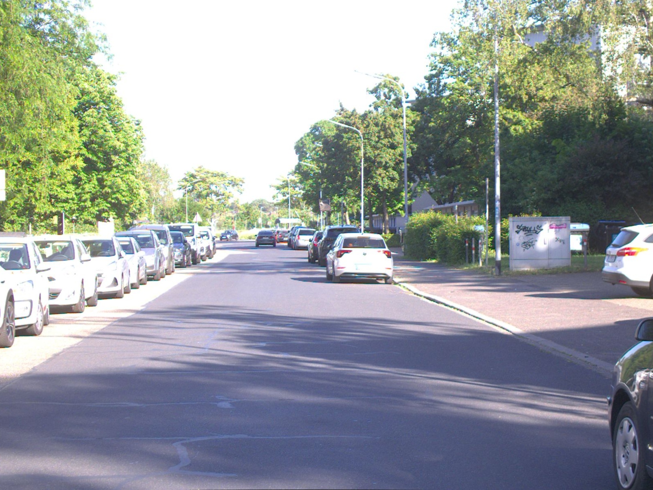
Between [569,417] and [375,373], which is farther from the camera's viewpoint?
[375,373]

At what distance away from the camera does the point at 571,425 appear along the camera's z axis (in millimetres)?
10953

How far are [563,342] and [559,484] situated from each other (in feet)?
35.1

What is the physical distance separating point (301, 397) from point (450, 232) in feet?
139

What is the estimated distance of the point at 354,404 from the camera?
1199cm

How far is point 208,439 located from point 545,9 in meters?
32.8

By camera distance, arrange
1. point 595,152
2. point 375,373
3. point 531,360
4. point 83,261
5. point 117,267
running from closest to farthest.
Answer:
point 375,373, point 531,360, point 83,261, point 117,267, point 595,152

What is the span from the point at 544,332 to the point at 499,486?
12.5 metres

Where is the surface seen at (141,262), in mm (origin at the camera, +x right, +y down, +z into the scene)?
(-5008, 480, 37812)

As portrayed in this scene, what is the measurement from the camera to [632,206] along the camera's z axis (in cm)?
5984

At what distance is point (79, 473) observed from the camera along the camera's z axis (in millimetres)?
8625

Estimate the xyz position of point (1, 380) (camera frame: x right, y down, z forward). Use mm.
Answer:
(-3324, 1373, 14224)

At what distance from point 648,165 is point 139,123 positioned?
83.2ft

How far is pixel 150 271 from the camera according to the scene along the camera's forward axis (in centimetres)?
3777

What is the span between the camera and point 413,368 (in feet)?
50.3

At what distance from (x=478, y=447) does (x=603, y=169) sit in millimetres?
51221

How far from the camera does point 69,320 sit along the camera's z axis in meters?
23.8

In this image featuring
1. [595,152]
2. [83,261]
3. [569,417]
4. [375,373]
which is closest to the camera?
[569,417]

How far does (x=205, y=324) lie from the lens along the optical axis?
2213cm

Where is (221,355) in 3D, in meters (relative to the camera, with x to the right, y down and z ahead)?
(-1.25, 1.31, 16.68)

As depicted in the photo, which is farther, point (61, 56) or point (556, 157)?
point (556, 157)

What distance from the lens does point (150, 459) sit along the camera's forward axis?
9031 mm
